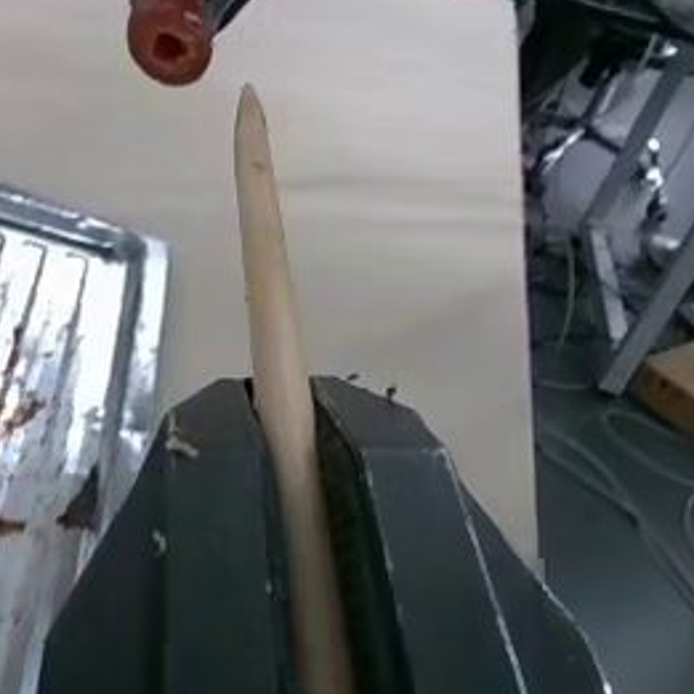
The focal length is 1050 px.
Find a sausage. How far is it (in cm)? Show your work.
Position in the image: (168, 33)
Endpoints: (128, 25), (208, 25)
Size in pixels = 208 - 128 = 80 px
Real size ≈ 1.8 cm
Distance from the camera = focal length · real size / size in pixels = 1050 · 1.8 / 80 = 23.6 cm
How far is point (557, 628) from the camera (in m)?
0.065
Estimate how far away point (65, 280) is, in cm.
31.6
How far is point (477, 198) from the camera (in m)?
0.479
